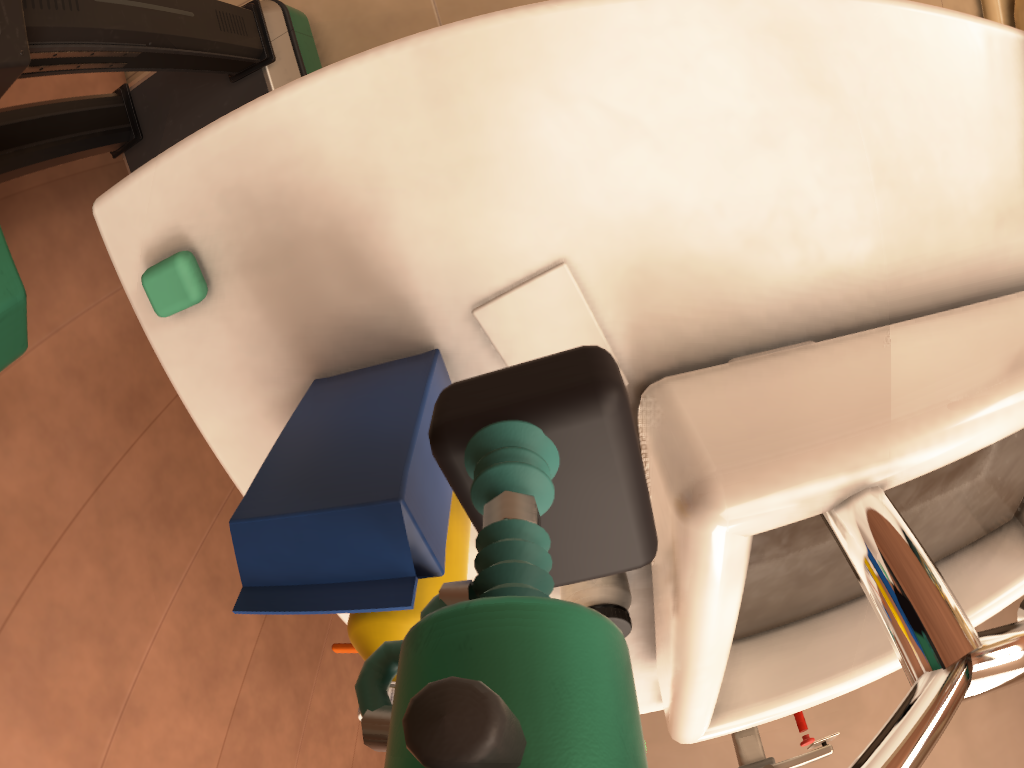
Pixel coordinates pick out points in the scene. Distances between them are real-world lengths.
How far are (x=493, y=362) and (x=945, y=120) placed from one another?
35.5 centimetres

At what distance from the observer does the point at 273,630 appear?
3.656 feet

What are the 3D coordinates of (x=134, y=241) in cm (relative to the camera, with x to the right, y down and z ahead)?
(-24.8, -9.3, 24.0)

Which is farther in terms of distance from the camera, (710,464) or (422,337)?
(422,337)

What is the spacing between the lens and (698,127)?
0.713 feet

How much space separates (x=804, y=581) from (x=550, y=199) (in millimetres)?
443

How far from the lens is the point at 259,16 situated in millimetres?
610

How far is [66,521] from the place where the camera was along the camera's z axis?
23.52 inches

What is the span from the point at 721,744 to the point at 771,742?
0.261 meters

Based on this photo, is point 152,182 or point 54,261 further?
point 54,261

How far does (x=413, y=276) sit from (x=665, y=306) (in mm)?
146

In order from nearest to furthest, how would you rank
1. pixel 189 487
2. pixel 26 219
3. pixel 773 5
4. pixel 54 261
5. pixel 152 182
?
pixel 773 5 < pixel 152 182 < pixel 26 219 < pixel 54 261 < pixel 189 487

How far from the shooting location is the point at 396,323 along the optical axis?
27.6 centimetres

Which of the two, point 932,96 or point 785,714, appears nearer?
point 932,96

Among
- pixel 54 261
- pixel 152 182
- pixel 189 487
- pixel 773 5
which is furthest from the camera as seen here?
pixel 189 487

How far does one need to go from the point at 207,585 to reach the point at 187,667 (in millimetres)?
216

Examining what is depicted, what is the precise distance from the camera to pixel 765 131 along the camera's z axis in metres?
0.215

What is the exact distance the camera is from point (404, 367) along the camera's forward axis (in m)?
0.273

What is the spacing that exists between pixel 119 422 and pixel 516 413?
1.078m

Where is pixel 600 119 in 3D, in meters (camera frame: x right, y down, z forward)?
(0.045, -0.134, 0.217)

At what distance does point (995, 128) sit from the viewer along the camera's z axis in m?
0.188

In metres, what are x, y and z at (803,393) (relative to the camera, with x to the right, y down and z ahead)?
(0.158, 0.005, 0.230)

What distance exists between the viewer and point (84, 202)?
2.372ft
